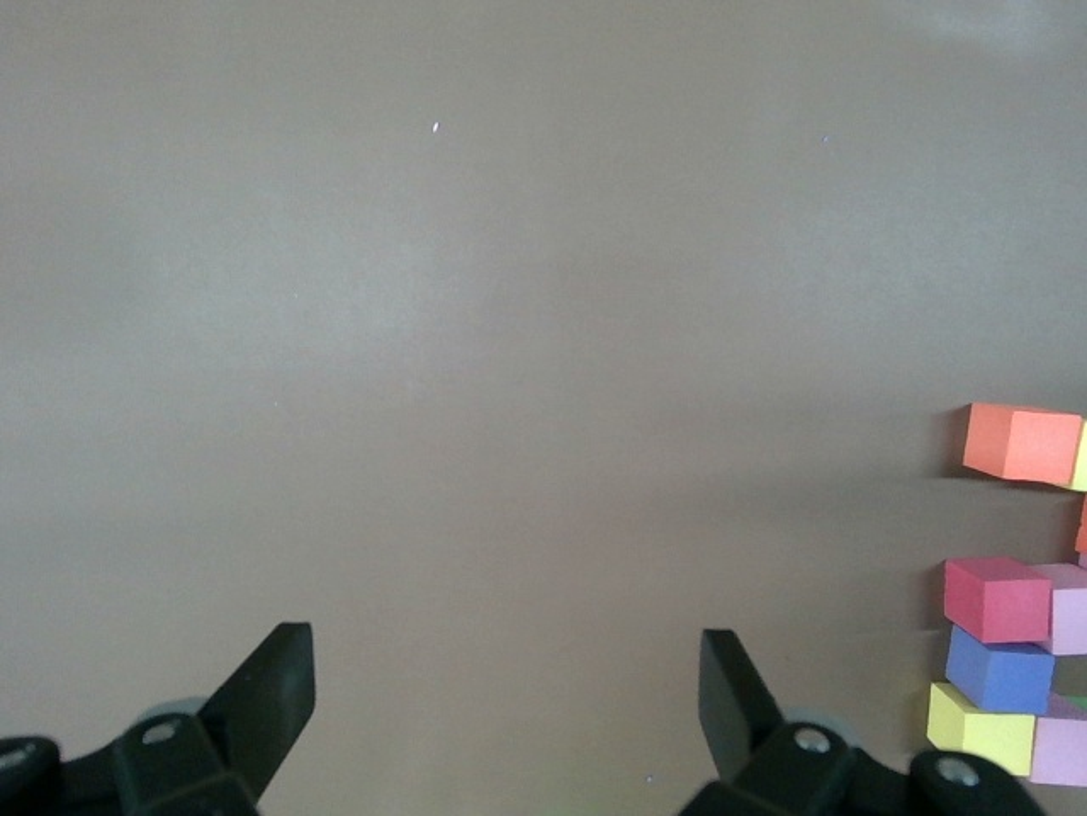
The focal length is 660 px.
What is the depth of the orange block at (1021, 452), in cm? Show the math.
True size ≈ 6.6 cm
Edge pixels: (1017, 482), (1027, 408)
Size in pixels = √((1027 - 1017)² + (482 - 408)²) = 75 px
Depth = focal length · true size / size in pixels = 660 · 6.6 / 75 = 58.1 cm
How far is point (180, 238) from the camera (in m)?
0.629
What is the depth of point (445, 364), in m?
0.638
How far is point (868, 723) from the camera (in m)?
0.673
